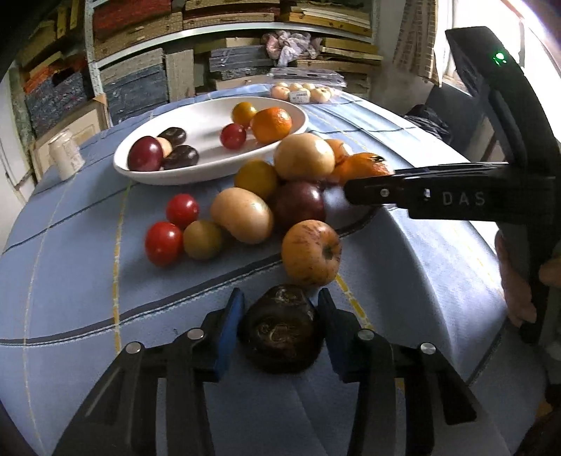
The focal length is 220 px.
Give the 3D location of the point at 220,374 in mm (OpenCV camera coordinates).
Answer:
(-21, 47, 62)

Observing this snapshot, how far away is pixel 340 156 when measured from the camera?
176 mm

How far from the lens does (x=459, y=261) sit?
0.15 m

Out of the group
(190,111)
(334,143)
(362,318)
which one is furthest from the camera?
(190,111)

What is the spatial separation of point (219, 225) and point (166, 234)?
37mm

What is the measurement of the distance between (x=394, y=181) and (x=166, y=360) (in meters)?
0.15

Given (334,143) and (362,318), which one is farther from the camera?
(334,143)

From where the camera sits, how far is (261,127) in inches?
8.40

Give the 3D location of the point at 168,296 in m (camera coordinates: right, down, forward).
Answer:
(-0.076, 0.038, 0.127)

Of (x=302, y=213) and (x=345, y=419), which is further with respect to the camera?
(x=302, y=213)

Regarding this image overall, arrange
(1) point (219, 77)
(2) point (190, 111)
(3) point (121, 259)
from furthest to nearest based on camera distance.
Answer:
(1) point (219, 77) > (2) point (190, 111) > (3) point (121, 259)

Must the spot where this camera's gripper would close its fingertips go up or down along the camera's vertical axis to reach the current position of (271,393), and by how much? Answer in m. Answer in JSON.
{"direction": "down", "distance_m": 0.047}

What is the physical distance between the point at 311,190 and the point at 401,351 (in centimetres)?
11.1

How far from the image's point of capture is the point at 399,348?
0.07 m

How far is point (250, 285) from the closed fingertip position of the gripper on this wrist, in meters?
0.02

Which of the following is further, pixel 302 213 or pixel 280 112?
pixel 280 112

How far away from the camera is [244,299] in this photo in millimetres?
128

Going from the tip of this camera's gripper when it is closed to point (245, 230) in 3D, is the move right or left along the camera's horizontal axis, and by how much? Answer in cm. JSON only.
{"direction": "left", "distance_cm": 2.2}

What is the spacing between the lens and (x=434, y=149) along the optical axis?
0.946 ft

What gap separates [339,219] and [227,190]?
0.306 ft

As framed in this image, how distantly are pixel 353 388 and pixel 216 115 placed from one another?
39.4 cm

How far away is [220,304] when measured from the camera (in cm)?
12.5

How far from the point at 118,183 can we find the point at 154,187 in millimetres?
75

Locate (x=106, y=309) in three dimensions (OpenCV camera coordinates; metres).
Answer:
(-0.130, 0.052, 0.114)

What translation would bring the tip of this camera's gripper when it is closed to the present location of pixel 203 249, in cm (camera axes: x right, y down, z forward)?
(-5.0, -2.8, 0.2)

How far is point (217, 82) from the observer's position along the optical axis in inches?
38.75

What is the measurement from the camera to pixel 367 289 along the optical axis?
13.3 cm
